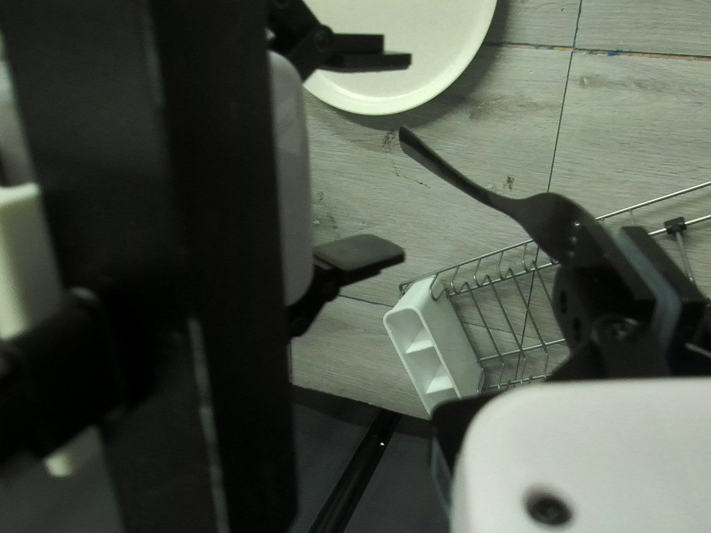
Prompt: ok so the white compartment holder located at x=456, y=347 and point x=348, y=373, which one is further away from the camera in this shot
Response: point x=348, y=373

Prompt: Please tell me the depth of point x=218, y=326 as seen from the camera. Report lengths in cm.
Response: 11.5

Prompt: Which one is deeper in the image, point x=353, y=127 or point x=691, y=463?
Response: point x=353, y=127

Prompt: Along the viewing direction, how far away is point x=83, y=80, in cm?
Response: 9.9

